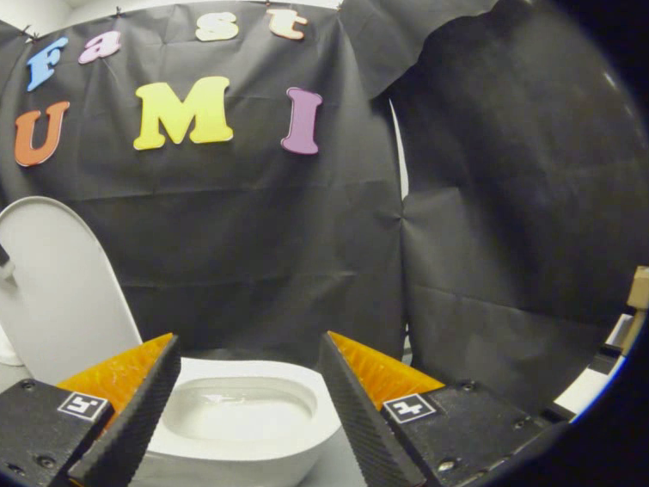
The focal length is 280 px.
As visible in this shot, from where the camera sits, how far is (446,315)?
82.6cm

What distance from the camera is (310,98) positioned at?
99.3 centimetres

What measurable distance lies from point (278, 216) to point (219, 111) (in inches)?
21.09

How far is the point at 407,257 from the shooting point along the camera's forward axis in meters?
1.050

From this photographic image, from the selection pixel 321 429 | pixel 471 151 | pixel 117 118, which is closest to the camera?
pixel 321 429

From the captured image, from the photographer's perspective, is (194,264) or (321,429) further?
(194,264)

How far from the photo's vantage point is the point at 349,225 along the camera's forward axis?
1.111 metres

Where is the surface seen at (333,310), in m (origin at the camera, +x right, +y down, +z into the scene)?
(0.046, 0.326, 1.164)

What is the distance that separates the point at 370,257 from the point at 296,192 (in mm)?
417

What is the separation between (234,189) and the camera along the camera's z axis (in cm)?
98.9

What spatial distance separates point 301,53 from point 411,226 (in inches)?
38.02

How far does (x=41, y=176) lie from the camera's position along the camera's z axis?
0.690 meters

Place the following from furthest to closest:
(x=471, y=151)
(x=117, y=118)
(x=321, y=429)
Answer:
(x=117, y=118), (x=471, y=151), (x=321, y=429)

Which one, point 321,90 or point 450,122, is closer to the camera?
point 450,122

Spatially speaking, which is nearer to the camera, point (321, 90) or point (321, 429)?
point (321, 429)

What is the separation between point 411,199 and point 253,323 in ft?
2.855

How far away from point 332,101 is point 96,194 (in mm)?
1078

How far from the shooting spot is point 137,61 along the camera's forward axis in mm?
747

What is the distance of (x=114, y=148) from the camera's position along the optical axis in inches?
31.70

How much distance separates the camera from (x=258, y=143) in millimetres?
978

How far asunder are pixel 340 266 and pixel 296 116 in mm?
717

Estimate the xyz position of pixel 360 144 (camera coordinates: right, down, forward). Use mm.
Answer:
(160, -442, 1032)

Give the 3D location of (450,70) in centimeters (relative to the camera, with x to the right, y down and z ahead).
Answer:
(40.2, -52.9, 56.3)
